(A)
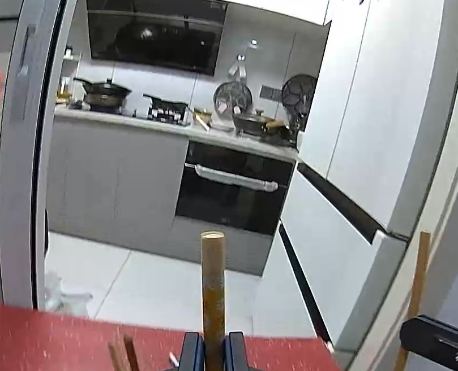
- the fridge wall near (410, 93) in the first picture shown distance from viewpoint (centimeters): 61.3
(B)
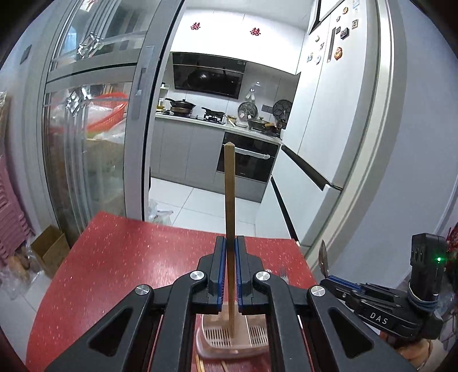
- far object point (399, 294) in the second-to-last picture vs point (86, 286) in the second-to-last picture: point (86, 286) in the second-to-last picture
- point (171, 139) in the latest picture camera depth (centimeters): 185.1
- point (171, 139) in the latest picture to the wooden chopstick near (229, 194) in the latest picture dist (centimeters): 197.5
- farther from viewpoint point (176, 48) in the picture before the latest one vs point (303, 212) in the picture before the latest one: point (176, 48) in the picture before the latest one
